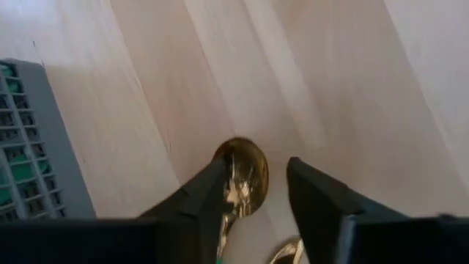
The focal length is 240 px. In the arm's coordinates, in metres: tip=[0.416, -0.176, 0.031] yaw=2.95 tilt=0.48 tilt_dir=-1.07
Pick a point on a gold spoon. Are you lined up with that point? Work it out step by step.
Gold spoon: pixel (242, 174)
Spot straight below the gripper: (266, 164)
Gap right in the image ≈ -0.012 m
Gap up in the image ≈ -0.005 m
Image right, in the arm's axes = (cos(yaw), sin(yaw)) = (cos(2.95), sin(2.95)) = (-0.982, 0.190)
Image up, in the arm's axes = (-sin(yaw), cos(yaw)) = (-0.190, -0.982)
Move = gap right * image right + gap up * image up = -0.012 * (-0.982, 0.190) + (-0.005) * (-0.190, -0.982) = (0.013, 0.003) m
Target = tip + move = (0.416, -0.176) + (0.013, 0.003) = (0.429, -0.173) m
Length of the move = sqrt(0.013^2 + 0.003^2) = 0.013 m
Lined up (within 0.02 m)? 0.013 < 0.02, so yes
